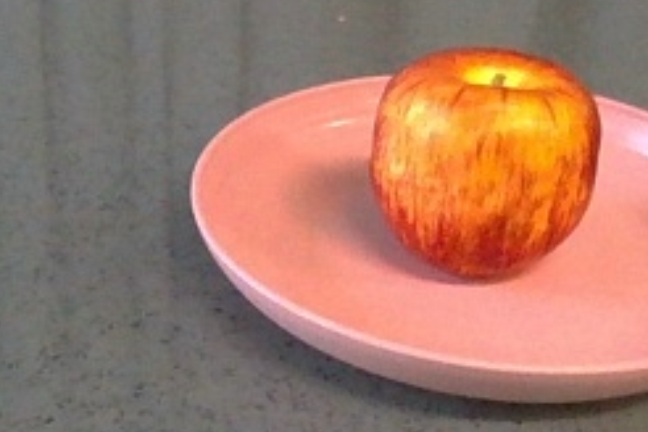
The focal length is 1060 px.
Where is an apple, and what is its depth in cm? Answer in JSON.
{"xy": [486, 133], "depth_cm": 30.3}
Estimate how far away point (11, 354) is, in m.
0.31
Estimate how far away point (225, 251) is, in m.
0.31
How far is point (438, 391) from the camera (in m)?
0.30
